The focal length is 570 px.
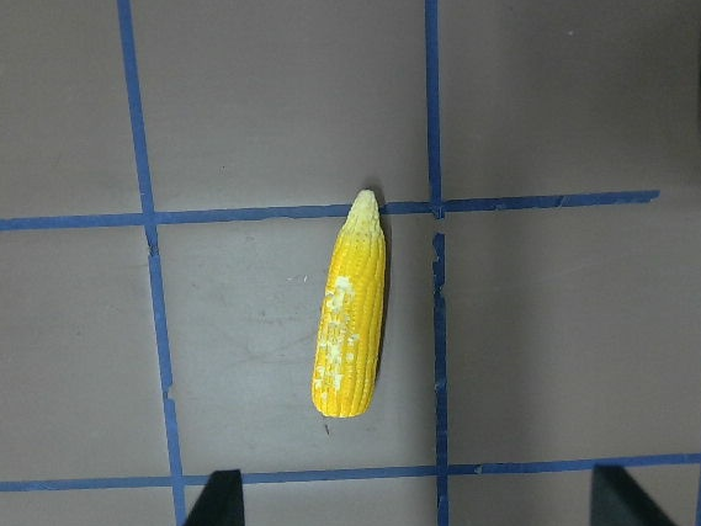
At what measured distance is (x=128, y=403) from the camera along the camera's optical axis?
1.664 ft

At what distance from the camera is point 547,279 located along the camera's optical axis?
1.572 feet

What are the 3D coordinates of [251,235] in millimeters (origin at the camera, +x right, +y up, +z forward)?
(-82, 23, 480)

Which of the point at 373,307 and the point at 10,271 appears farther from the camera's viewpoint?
the point at 10,271

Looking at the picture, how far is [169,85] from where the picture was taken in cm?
46.0

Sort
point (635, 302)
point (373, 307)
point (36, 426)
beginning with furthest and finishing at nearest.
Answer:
point (36, 426) > point (635, 302) > point (373, 307)

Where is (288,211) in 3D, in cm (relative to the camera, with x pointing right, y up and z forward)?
(-5.1, 4.3, 47.5)

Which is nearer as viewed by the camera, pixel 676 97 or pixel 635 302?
pixel 676 97

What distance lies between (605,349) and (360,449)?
0.233 metres

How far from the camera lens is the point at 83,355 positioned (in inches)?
19.70

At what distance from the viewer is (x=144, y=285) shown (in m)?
0.488

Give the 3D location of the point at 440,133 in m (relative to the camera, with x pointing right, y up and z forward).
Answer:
(0.073, 0.104, 0.461)

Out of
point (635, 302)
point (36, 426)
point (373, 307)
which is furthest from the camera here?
point (36, 426)

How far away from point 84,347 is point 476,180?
363mm

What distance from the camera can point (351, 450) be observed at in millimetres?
510

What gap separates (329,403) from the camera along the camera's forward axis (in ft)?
1.498

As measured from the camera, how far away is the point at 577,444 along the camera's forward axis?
50.4 centimetres

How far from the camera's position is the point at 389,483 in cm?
51.5

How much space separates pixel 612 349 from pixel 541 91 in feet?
0.745

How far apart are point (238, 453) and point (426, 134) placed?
0.324 meters

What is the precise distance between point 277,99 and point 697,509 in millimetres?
525

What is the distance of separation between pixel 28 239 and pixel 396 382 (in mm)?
332

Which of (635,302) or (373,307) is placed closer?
(373,307)
